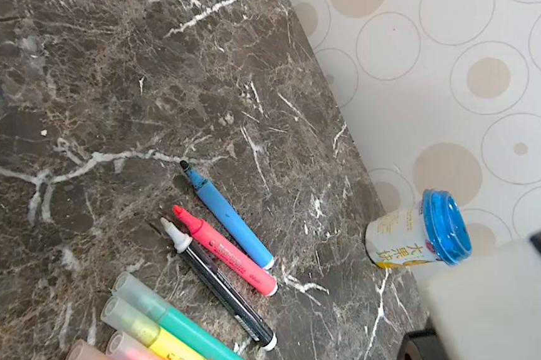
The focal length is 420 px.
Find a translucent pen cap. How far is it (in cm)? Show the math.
Pixel: (133, 292)
Endpoints: (116, 280), (165, 312)
Apparent size = √((165 - 116)² + (312 - 280)²) = 59 px
Actual size ≈ 3.8 cm
Depth = focal length × actual size / apparent size = 420 × 3.8 / 59 = 27.1 cm
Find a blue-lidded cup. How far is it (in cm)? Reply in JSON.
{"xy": [417, 235], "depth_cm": 52.5}
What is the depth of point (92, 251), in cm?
26.5
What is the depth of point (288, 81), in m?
0.57
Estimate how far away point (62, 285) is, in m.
0.24
